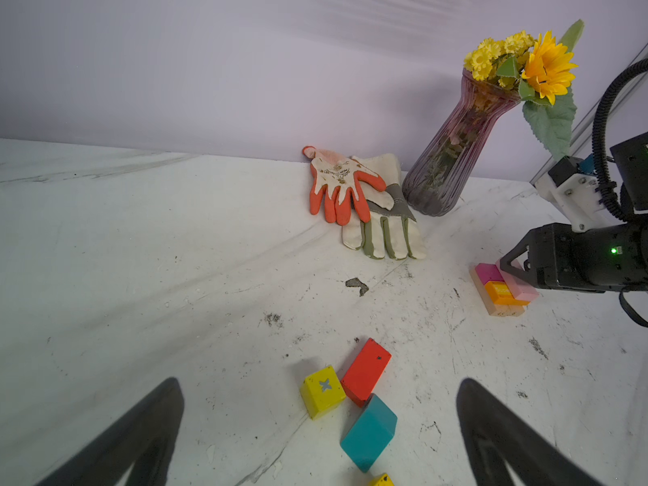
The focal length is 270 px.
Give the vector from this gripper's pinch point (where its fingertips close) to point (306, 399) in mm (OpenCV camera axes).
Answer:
(-15, 87, 162)

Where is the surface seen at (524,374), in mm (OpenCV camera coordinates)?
(247, 151, 342)

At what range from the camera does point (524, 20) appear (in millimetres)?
466

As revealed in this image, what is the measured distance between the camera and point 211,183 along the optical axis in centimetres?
43.6

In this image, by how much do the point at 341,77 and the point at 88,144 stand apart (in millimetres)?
437

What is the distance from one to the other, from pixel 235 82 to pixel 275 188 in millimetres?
169

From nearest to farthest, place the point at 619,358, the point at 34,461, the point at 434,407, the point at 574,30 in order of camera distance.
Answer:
the point at 34,461, the point at 434,407, the point at 574,30, the point at 619,358

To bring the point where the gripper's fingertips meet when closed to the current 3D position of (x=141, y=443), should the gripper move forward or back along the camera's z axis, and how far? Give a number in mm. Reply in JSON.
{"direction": "back", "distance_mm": 20}

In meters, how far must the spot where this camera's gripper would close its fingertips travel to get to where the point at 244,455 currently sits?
0.189

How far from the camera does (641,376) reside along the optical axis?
0.384m

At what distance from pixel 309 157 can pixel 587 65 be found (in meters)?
0.592

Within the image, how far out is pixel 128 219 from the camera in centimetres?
35.6

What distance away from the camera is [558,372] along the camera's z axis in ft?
1.163

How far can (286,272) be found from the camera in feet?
1.178

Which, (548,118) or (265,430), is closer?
(265,430)

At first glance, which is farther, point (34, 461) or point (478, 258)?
point (478, 258)

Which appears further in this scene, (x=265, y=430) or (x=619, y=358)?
(x=619, y=358)

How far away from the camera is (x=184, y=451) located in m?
0.223

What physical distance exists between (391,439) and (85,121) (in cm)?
59.1

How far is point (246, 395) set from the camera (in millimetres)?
258

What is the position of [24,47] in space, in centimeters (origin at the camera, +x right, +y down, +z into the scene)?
(-39.7, -24.3, 35.7)

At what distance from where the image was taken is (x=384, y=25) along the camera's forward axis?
0.428 metres

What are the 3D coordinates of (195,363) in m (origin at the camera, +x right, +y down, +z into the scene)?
(-0.124, 0.109, 0.266)

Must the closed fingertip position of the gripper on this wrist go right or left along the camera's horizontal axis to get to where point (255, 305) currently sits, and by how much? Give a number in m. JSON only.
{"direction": "left", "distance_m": 0.078}

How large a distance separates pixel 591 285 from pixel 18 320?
1.898 feet

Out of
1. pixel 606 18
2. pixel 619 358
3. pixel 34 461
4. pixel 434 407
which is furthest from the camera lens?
pixel 606 18

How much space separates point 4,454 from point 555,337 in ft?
1.955
